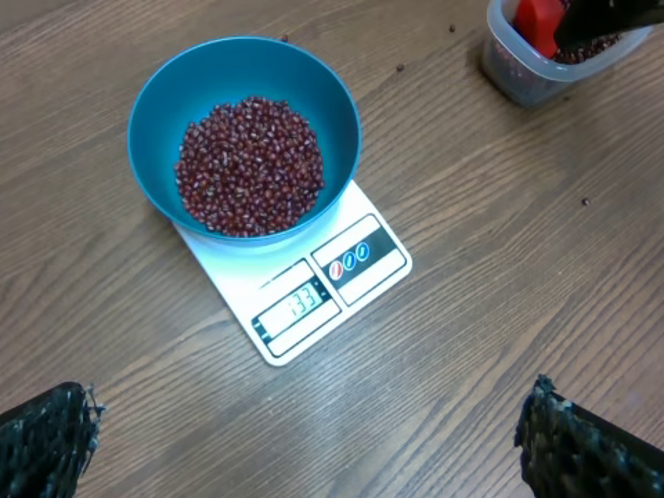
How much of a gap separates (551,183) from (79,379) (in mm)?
466

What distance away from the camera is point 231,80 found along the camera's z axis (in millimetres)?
372

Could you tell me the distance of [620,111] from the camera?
491mm

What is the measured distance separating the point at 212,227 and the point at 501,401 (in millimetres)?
280

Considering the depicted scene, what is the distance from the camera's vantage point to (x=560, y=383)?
39.3 centimetres

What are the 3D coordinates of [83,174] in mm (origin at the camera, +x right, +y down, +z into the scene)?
(-231, -69, 405)

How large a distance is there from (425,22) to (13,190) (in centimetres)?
45.4

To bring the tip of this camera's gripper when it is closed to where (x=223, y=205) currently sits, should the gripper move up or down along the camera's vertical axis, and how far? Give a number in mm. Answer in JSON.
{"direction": "up", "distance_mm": 69}

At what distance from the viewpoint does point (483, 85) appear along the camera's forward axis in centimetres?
48.3

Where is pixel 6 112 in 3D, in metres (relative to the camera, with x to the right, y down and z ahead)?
(-0.315, -0.132, 0.416)

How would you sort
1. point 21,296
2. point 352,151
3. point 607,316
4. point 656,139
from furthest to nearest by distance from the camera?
point 656,139
point 607,316
point 21,296
point 352,151

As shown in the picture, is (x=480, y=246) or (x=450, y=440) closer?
(x=450, y=440)

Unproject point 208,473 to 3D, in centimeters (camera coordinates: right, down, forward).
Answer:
(-9.6, 17.3, 34.0)

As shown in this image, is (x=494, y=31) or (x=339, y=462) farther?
(x=494, y=31)

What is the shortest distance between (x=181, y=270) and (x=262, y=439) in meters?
0.16

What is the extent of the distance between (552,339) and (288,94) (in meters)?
0.32

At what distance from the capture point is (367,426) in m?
0.36

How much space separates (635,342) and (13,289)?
21.54 inches

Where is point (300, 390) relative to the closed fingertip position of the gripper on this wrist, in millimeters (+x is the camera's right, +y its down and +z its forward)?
(-21, 82, 272)

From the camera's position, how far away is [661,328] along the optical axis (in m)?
0.42

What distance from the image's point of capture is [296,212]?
0.36m

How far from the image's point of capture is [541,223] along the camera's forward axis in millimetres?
440

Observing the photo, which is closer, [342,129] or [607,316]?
[342,129]

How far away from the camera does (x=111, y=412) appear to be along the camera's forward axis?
0.34m

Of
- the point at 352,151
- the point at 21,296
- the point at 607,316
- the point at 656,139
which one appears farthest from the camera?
the point at 656,139

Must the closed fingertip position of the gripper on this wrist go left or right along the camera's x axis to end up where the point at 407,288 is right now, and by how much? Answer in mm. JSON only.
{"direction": "right", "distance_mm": 72}

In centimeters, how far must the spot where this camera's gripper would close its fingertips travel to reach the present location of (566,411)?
5.0
